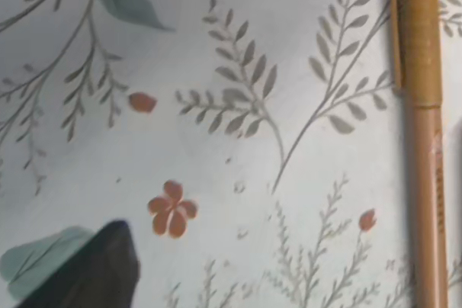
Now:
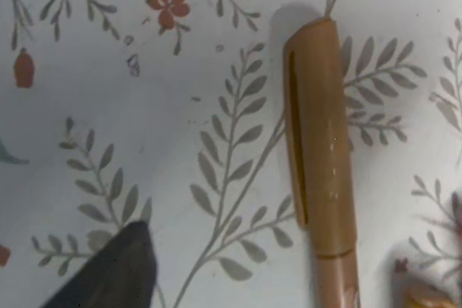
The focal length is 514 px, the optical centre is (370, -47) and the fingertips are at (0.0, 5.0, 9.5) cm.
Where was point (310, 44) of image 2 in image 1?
out of view
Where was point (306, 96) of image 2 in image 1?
out of view
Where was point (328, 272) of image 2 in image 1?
[422, 120]
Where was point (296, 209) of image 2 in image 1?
[393, 78]
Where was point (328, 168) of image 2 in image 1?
[424, 40]
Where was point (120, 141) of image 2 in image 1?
[253, 19]
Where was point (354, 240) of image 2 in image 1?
[441, 100]
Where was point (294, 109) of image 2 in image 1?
out of view
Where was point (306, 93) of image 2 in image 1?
out of view
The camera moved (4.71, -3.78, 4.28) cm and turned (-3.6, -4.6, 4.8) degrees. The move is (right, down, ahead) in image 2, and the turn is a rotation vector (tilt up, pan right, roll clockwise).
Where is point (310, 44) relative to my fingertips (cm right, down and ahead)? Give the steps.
Same point in image 1: out of view, so can't triangulate
Estimated depth: about 13.9 cm
Right of the camera: about -1.6 cm
Down from the camera: about 2.3 cm
From the fingertips = (right, down, depth) - fingertips = (-1.6, 2.3, 13.9) - (0.0, 5.0, 9.5) = (-1.6, -2.7, 4.4) cm
Between the fingers? no
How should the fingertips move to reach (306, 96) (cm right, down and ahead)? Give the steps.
Same point in image 1: out of view, so can't triangulate
Estimated depth: about 13.8 cm
Right of the camera: about -1.7 cm
Down from the camera: about 3.6 cm
From the fingertips = (right, down, depth) - fingertips = (-1.7, 3.6, 13.8) - (0.0, 5.0, 9.5) = (-1.7, -1.4, 4.3) cm
Between the fingers? no
